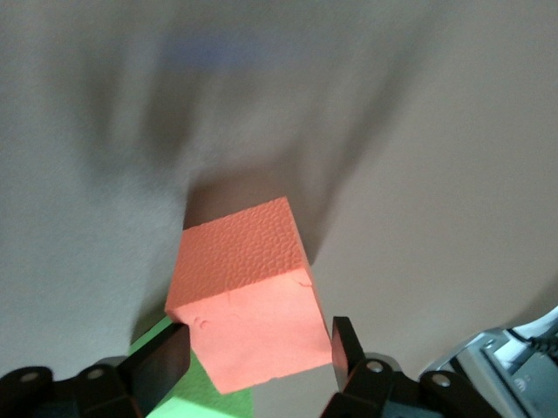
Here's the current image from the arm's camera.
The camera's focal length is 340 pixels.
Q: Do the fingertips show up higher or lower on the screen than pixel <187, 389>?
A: Higher
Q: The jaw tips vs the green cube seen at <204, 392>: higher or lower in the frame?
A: Higher
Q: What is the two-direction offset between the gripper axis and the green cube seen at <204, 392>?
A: 3.0 cm left, then 3.3 cm down
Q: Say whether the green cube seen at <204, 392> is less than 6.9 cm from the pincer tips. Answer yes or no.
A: Yes
